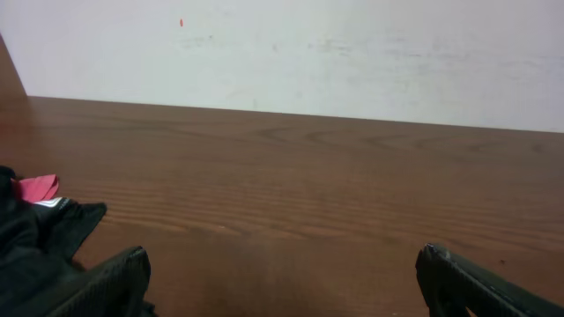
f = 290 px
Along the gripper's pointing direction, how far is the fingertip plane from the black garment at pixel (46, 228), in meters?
about 0.162 m
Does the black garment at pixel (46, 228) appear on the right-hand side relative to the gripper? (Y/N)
N
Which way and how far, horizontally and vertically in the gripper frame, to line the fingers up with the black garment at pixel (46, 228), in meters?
0.248 m to the left, then 0.123 m down
